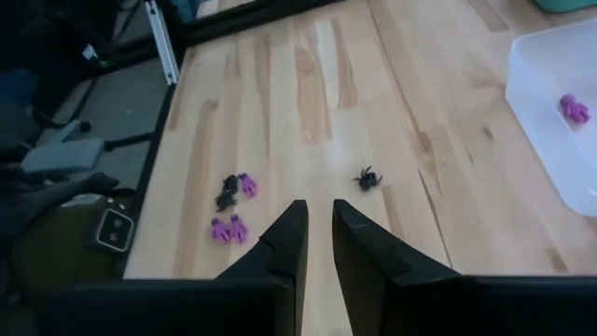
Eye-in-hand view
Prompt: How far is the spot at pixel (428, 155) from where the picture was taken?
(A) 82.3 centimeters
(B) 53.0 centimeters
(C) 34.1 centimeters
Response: C

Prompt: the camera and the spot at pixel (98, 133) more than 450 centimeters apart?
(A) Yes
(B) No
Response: B

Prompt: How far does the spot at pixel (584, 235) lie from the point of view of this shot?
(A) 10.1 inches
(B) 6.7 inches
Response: A

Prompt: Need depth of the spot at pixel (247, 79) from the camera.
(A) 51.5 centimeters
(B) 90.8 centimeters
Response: A

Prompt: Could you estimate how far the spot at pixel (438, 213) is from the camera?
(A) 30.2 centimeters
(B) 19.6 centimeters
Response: A

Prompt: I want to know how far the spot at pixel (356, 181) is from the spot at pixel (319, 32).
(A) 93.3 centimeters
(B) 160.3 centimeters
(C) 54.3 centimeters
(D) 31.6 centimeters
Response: D

